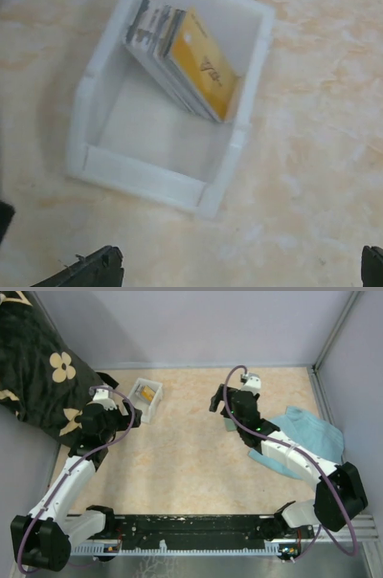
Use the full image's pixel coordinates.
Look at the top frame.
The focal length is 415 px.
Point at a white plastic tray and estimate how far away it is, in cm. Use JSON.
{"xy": [135, 179], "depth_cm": 31.1}
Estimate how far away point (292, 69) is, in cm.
43.6
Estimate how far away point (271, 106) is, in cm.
41.4
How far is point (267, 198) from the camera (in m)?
0.380
